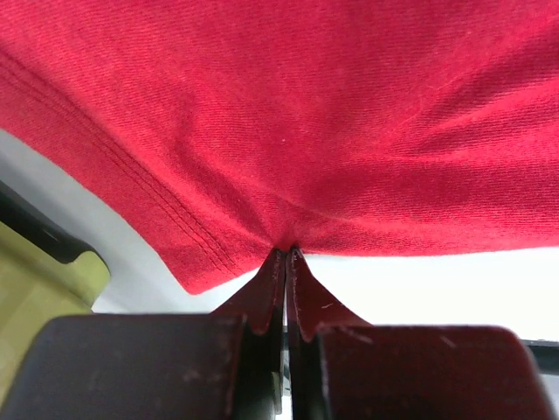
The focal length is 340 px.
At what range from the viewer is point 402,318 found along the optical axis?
0.571ft

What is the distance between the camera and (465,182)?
0.094 meters

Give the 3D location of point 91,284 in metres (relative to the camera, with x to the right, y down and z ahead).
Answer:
(-0.109, 0.042, 0.192)

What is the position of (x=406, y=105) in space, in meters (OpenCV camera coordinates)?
(0.029, -0.025, 0.081)

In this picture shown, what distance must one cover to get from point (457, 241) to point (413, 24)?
0.071 meters

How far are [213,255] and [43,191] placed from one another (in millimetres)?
87

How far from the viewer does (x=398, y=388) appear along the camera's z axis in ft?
0.097

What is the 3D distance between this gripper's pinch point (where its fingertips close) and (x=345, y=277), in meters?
0.030

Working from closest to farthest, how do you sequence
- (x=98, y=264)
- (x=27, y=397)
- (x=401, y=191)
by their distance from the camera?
(x=27, y=397), (x=401, y=191), (x=98, y=264)

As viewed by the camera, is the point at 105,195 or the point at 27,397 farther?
the point at 105,195

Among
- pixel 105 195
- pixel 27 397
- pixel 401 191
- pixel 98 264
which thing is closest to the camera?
pixel 27 397

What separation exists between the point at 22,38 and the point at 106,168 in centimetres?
4.6

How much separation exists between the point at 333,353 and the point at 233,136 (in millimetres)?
82

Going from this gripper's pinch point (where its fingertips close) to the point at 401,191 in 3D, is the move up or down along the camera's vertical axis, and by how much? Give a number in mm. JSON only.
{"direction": "up", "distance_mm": 25}

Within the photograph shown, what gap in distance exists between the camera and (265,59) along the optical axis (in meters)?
0.081

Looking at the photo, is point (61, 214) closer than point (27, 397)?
No

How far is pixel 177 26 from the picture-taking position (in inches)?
3.11

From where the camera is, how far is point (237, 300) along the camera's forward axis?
89 millimetres

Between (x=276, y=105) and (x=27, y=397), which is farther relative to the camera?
(x=276, y=105)

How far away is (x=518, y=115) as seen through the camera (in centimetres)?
7.9

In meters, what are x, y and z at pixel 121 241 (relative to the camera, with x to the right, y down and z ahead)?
(-0.086, 0.017, 0.181)

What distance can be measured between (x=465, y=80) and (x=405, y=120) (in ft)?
0.050

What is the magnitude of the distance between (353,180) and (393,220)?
1.8cm

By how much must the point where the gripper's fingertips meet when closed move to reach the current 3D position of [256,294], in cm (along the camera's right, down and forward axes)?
(-0.8, 0.4, -5.7)

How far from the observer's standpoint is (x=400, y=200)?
10.1 centimetres

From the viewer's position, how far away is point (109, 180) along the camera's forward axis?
0.423 ft

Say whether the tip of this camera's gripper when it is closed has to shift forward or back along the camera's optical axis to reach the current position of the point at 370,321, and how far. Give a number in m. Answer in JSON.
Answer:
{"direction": "forward", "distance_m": 0.036}
